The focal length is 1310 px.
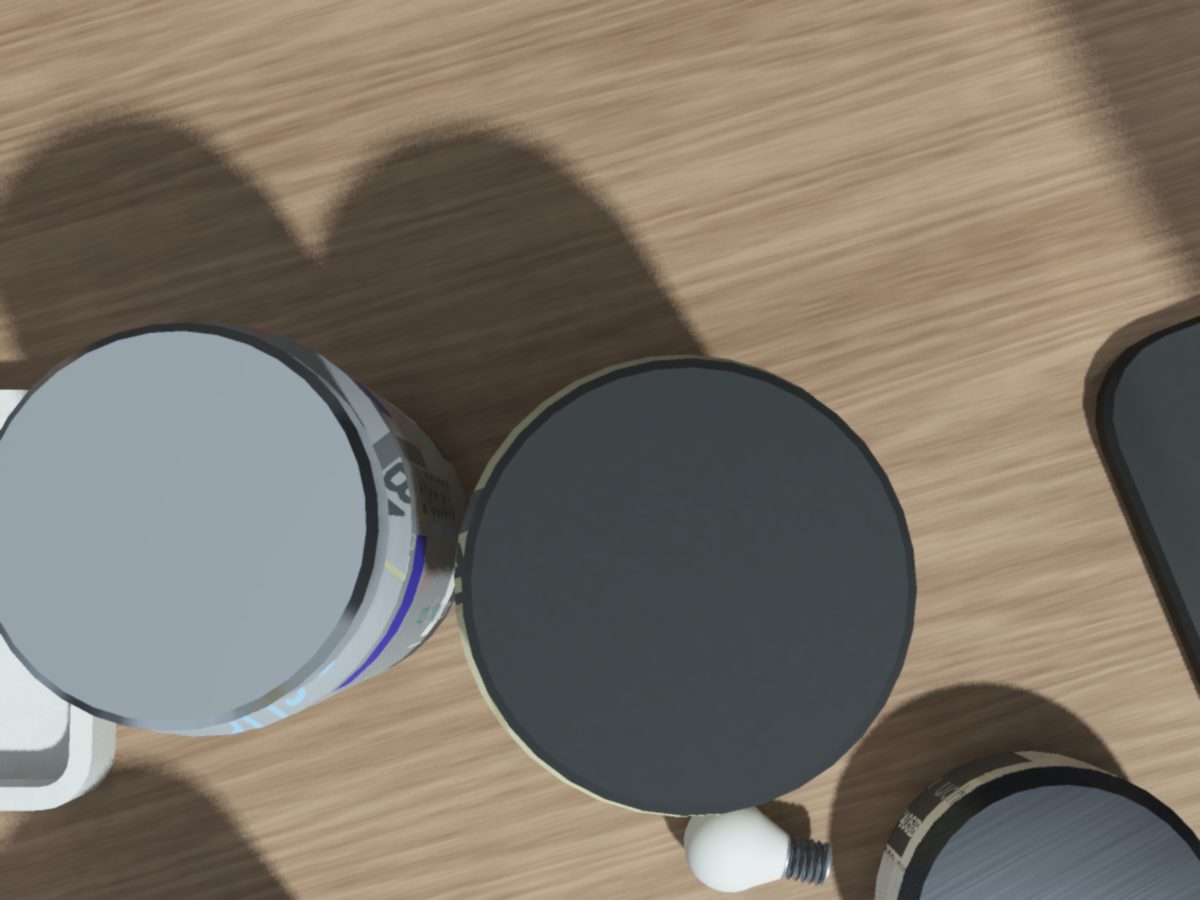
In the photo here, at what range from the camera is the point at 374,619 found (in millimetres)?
256

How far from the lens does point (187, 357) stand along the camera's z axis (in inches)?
9.58

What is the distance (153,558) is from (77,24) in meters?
0.216

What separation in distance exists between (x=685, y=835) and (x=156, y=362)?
0.191 m

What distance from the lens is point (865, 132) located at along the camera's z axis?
378 mm

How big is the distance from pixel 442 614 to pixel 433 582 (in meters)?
0.047

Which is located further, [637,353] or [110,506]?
[637,353]

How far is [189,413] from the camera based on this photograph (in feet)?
0.795

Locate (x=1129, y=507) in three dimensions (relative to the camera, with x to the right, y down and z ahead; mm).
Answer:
(147, 16, 363)

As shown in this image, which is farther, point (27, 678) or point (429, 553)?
point (27, 678)

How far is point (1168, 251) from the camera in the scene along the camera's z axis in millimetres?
374

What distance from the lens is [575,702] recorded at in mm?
232

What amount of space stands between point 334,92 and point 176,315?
3.13 inches

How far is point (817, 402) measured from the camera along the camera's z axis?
0.237 metres

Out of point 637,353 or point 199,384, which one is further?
point 637,353

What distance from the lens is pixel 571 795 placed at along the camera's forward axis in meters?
0.363

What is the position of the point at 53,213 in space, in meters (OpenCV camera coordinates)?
(-0.159, -0.069, 0.379)

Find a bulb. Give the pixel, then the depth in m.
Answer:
(751, 852), 0.339 m
